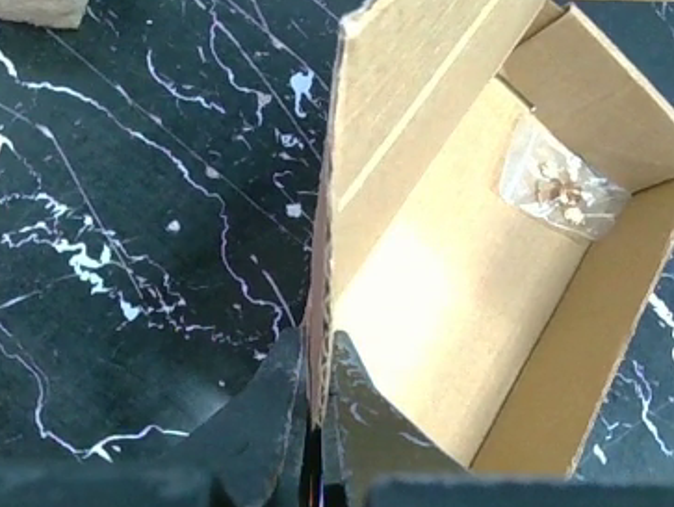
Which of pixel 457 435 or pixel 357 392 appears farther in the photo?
pixel 457 435

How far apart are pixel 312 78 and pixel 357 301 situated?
102 mm

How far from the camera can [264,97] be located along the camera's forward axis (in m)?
0.30

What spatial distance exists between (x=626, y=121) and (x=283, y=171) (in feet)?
0.47

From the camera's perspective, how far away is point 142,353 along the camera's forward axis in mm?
269

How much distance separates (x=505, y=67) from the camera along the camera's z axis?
0.31 meters

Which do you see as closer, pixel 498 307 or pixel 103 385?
pixel 103 385

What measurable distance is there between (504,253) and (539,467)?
8.7 centimetres

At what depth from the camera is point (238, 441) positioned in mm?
88

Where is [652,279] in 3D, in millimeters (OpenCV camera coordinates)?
(118, 10, 273)

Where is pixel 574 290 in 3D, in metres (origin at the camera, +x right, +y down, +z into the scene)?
(0.098, 0.015, 0.301)

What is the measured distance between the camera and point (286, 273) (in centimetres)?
29.0

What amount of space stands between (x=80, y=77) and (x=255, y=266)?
0.10 metres

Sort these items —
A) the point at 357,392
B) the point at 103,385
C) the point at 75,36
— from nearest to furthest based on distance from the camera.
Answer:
the point at 357,392
the point at 103,385
the point at 75,36

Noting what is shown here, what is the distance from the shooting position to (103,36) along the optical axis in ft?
0.95

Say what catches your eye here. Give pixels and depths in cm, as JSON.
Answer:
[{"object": "box", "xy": [470, 227], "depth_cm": 29.5}]

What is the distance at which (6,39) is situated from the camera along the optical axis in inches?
11.04

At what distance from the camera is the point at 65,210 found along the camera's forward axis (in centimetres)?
27.3
